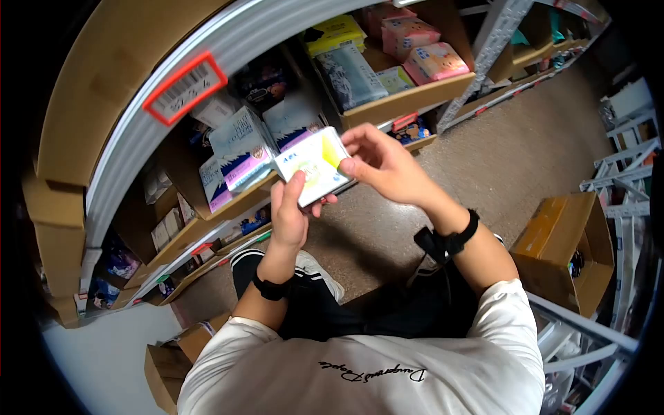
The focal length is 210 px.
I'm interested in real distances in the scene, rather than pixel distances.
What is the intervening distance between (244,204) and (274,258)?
0.21 meters

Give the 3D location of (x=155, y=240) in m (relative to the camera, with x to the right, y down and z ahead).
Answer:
(-0.542, 0.103, 0.429)

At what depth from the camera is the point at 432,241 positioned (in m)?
0.32

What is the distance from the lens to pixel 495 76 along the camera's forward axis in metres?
0.39

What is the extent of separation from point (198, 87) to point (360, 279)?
0.91 meters

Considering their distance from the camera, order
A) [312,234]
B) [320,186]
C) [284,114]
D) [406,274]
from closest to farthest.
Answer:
[320,186]
[284,114]
[406,274]
[312,234]

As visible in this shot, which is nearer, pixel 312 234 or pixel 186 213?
pixel 186 213

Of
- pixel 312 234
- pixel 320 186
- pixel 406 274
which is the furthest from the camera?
pixel 312 234

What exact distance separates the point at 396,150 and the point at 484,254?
0.20 m

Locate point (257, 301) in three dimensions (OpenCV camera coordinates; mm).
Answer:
(-144, 162, 312)

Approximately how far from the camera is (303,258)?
88.5 centimetres

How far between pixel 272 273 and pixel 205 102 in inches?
11.47

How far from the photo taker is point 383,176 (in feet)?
0.83

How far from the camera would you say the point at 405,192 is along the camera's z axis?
259mm

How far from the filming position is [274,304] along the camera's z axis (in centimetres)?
32.7

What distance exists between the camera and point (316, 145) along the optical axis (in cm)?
25.3

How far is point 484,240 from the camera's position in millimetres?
263

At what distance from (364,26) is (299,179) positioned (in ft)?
1.76

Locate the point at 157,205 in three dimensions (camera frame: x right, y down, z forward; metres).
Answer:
(-0.593, 0.002, 0.489)

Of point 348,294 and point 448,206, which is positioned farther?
point 348,294

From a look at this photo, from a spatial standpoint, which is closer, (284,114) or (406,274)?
(284,114)

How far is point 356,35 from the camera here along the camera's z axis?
0.34m

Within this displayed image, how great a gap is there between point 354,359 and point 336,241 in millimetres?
690
